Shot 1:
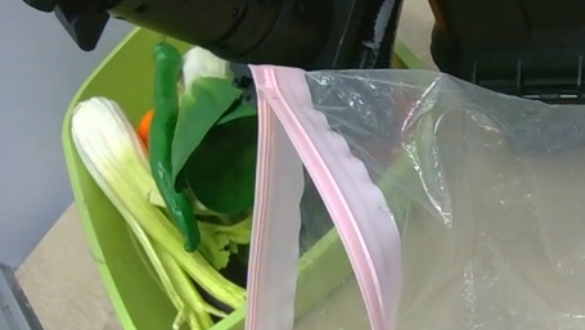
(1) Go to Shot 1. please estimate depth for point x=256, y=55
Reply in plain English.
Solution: Point x=256, y=55 appears at a camera distance of 27.1 cm.
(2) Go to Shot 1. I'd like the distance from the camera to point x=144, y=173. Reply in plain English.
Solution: The range from the camera to point x=144, y=173 is 48.8 cm.
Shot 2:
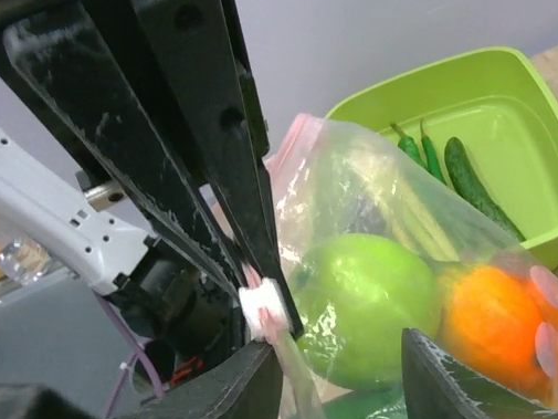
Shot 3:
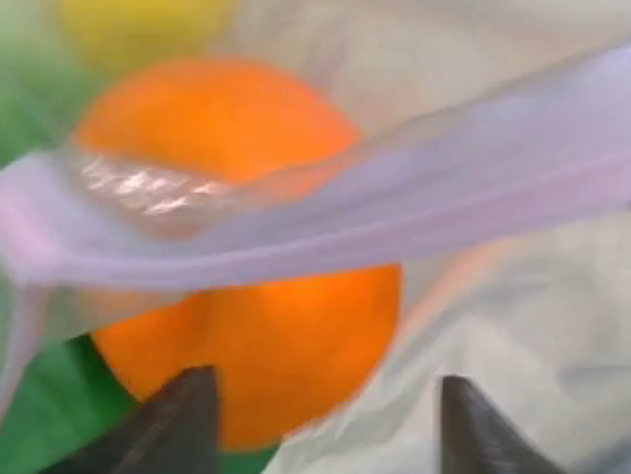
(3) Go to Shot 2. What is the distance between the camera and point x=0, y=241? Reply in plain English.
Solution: The scene depth at point x=0, y=241 is 89.9 cm.
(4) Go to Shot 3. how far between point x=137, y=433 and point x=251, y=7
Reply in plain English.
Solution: Between point x=137, y=433 and point x=251, y=7, the distance is 28.9 cm.
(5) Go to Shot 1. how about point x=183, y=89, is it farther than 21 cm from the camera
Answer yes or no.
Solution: yes
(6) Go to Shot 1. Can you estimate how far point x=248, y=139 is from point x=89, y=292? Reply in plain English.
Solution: The vector from point x=89, y=292 to point x=248, y=139 has a length of 28.7 cm.
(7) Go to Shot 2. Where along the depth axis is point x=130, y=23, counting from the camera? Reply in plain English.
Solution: Looking through the camera, point x=130, y=23 is about 13.6 cm away.
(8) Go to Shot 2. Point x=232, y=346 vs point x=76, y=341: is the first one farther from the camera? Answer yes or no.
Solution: no
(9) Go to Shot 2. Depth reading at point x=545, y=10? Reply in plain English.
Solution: Point x=545, y=10 is at a depth of 65.7 cm.
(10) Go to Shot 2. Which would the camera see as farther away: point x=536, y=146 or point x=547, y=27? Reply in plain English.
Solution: Depth comparison of point x=536, y=146 and point x=547, y=27: the farther is point x=547, y=27.
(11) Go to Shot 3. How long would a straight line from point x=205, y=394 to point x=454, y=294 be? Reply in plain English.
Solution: From point x=205, y=394 to point x=454, y=294 it is 30.3 cm.
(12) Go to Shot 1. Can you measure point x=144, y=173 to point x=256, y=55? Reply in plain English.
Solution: The 3D distance between point x=144, y=173 and point x=256, y=55 comes to 24.8 cm.
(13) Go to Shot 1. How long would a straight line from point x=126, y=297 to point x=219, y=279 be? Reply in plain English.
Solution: Straight-line distance, point x=126, y=297 to point x=219, y=279: 7.6 cm.
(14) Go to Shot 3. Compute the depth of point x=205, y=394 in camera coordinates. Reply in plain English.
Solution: The depth of point x=205, y=394 is 12.9 cm.
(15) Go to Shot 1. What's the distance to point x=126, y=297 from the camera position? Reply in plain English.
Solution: The picture puts point x=126, y=297 at a depth of 42.9 cm.
